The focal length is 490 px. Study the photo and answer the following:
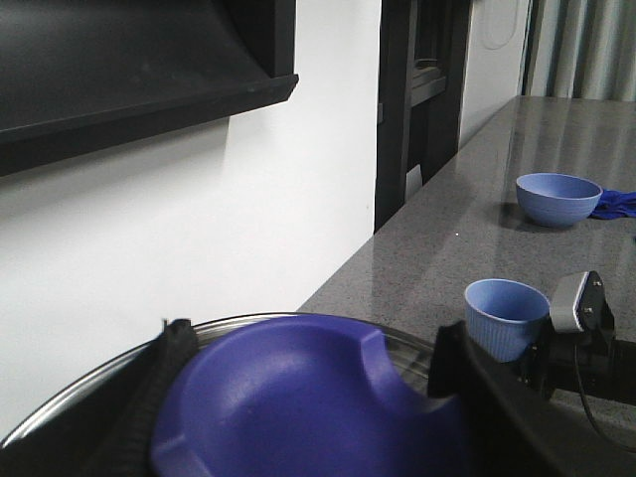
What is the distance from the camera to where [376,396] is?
0.331 feet

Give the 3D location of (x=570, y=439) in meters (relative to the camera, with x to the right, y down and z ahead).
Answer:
(0.036, 0.031, 0.070)

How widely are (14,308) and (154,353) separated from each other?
26.6cm

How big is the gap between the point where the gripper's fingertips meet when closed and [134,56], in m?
0.252

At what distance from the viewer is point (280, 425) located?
0.096m

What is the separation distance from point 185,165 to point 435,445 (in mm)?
361

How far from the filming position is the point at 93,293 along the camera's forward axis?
1.166 ft

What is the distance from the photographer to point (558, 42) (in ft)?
6.993

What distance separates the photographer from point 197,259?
1.485 ft

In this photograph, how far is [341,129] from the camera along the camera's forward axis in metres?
0.679

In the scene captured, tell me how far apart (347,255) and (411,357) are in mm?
610

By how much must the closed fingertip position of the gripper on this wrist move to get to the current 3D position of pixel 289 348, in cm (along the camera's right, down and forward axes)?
(-0.6, -0.4, -0.7)

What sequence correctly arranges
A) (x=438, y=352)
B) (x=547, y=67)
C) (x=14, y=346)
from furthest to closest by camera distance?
(x=547, y=67)
(x=14, y=346)
(x=438, y=352)

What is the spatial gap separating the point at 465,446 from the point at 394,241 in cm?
77.0

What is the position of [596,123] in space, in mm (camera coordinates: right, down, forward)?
(947, -324, 1686)

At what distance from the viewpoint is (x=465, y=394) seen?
9.3 cm

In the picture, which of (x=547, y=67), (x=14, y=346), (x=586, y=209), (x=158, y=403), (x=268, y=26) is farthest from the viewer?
(x=547, y=67)

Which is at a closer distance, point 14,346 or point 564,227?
point 14,346

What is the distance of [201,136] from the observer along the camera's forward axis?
42.7 cm

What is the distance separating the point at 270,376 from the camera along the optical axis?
0.104 meters

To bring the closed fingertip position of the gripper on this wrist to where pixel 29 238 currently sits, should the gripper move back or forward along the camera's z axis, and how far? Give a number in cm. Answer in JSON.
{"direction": "forward", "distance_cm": 18.8}

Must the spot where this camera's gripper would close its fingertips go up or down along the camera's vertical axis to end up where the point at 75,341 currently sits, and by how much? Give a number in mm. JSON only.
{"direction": "down", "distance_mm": 53}

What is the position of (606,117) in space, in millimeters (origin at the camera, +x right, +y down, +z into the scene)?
(1029, -361, 1769)

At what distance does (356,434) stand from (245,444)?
0.070 feet

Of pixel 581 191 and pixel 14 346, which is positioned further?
pixel 581 191

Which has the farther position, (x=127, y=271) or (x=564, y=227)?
(x=564, y=227)

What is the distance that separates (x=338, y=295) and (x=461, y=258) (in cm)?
23.1
